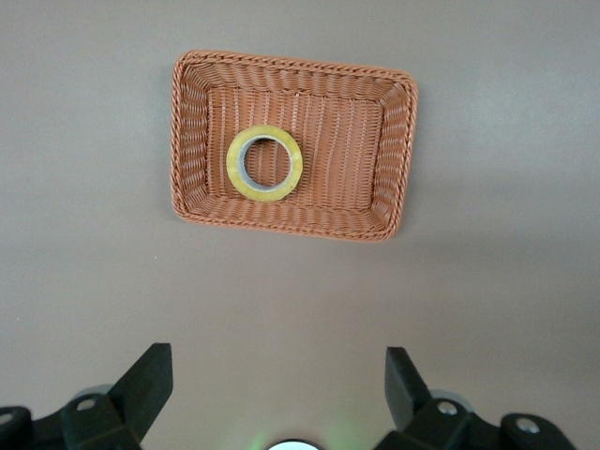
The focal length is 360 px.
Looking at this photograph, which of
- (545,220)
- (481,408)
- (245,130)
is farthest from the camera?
(481,408)

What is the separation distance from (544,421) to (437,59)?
0.560 m

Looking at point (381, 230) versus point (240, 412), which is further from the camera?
point (240, 412)

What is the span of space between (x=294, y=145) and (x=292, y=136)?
4.0 centimetres

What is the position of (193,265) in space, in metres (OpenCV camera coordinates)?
(-0.189, 0.064, 0.629)

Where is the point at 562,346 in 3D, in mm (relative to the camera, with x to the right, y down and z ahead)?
(459, 208, 638)

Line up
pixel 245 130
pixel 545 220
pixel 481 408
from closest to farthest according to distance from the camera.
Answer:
pixel 245 130, pixel 545 220, pixel 481 408

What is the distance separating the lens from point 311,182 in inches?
23.24

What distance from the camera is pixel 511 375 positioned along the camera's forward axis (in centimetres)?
65.3

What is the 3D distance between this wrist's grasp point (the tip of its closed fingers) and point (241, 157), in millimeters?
432

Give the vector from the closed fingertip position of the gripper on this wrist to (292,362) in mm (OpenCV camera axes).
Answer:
(-10, 181, 498)

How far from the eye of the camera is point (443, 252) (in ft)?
1.999

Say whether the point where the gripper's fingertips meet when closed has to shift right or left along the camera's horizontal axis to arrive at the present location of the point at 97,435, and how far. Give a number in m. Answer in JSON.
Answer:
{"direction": "left", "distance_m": 0.041}

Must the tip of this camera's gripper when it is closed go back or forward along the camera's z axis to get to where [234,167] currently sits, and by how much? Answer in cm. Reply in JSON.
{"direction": "forward", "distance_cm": 38.3}

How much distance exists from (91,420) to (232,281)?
538 mm

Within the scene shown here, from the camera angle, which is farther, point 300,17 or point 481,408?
point 481,408

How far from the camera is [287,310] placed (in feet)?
2.102

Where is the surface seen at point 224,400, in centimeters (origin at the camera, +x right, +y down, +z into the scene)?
(-14.8, 32.5, 68.3)

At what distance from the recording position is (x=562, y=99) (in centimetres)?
55.2

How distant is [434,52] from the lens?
54.4 cm

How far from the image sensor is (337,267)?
622 mm

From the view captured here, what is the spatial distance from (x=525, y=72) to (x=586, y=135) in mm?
140

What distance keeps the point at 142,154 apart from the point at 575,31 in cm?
68.6

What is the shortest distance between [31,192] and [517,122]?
0.804 meters

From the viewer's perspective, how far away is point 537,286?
617 mm

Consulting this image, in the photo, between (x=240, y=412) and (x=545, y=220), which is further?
(x=240, y=412)

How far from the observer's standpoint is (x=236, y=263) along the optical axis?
626 millimetres
